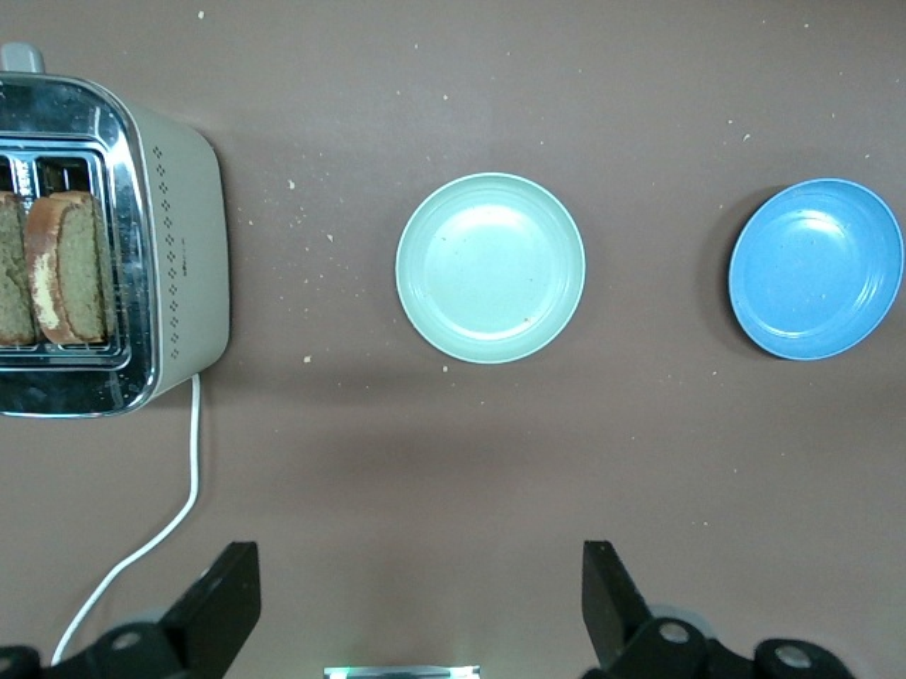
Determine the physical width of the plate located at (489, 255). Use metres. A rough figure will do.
About 0.20 m across.
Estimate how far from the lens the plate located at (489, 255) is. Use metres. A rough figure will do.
The depth is 0.59 m.
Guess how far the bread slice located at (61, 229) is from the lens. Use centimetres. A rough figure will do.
Around 36 cm.
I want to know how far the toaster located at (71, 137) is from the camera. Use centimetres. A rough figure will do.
Around 38 cm.
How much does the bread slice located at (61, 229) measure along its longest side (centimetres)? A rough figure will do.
Roughly 10 cm at its longest.
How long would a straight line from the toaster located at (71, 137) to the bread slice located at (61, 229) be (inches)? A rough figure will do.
It's about 3 in.
